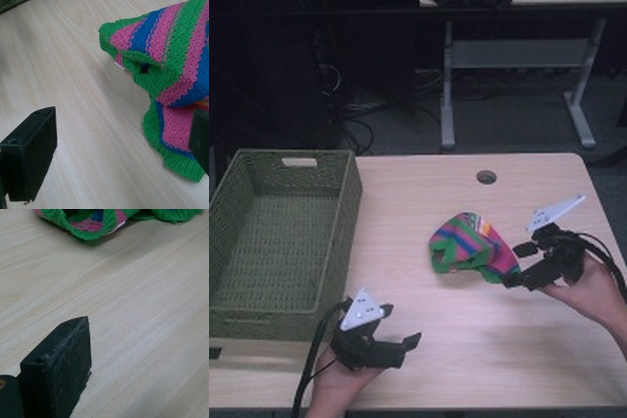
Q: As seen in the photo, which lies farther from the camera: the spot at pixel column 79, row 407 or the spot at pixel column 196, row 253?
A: the spot at pixel column 196, row 253
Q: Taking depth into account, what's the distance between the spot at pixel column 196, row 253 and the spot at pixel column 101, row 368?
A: 14.8 centimetres
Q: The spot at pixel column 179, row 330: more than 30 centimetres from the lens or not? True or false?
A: false
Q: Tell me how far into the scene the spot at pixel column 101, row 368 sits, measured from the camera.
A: 15.4 centimetres
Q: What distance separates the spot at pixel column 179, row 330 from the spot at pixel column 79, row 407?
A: 8.5 centimetres
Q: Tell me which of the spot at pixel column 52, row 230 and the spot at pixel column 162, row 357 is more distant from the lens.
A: the spot at pixel column 52, row 230
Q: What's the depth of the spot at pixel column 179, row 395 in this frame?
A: 14.1 centimetres
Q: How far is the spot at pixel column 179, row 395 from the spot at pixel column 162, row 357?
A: 2.7 centimetres
